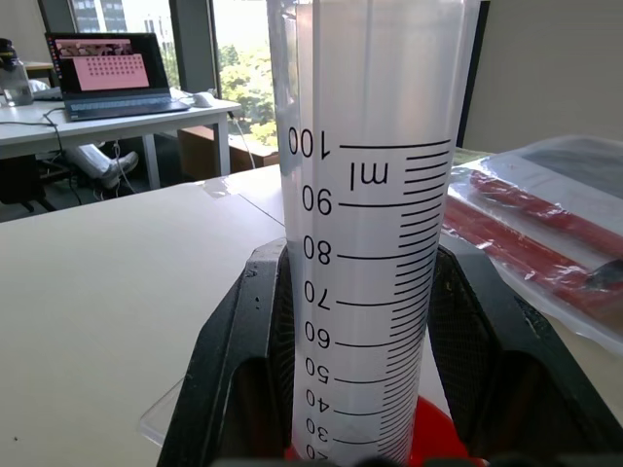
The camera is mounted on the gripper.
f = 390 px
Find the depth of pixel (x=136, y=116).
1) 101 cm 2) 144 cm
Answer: 1
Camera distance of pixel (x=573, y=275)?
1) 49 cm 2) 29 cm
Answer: 2
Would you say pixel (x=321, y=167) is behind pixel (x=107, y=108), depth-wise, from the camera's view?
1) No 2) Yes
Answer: 1
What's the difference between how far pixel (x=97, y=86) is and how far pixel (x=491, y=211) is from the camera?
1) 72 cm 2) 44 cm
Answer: 1
